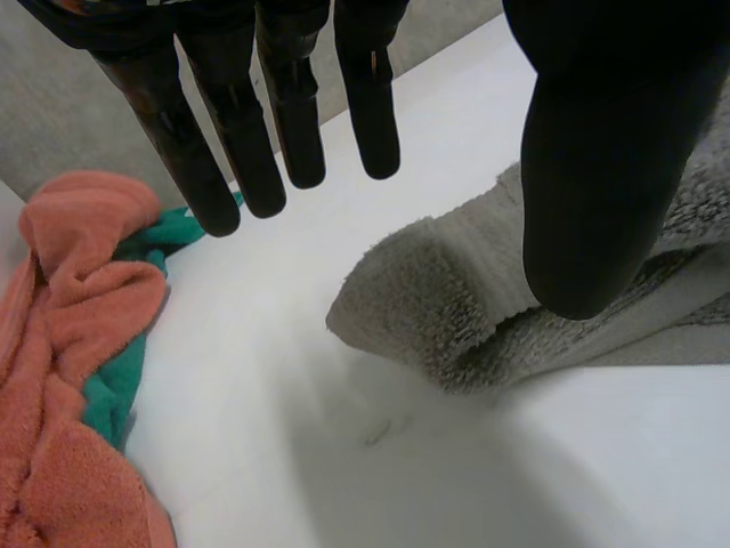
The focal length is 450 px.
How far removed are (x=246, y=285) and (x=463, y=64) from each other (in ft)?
1.40

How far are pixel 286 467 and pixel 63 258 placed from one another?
1.201 feet

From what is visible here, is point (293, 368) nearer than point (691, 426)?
No

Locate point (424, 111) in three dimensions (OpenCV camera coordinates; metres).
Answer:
(0.068, -0.193, 0.517)

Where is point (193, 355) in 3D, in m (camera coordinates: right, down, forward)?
(-0.128, 0.058, 0.330)

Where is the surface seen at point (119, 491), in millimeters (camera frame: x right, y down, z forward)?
(-127, 110, 228)

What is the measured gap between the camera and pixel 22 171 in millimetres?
595

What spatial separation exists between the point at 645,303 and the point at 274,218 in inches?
14.68

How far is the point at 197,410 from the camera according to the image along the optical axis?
27.8 cm

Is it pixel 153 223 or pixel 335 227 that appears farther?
pixel 153 223

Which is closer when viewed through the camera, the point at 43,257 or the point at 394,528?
the point at 394,528

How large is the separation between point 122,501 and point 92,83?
56.4cm

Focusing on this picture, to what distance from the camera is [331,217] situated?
408 mm

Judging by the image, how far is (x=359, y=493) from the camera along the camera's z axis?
185 mm

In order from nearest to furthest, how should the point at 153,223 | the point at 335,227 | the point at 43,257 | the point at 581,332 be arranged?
the point at 581,332 → the point at 335,227 → the point at 43,257 → the point at 153,223

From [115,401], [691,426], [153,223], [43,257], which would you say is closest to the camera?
[691,426]

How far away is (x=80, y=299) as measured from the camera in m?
0.39

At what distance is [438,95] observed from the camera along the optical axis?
1.774 ft

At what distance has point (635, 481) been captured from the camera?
0.14m

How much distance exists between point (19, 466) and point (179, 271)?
246mm

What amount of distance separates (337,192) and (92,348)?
0.834 feet

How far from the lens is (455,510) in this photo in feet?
0.53

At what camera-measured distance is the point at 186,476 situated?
0.779 ft
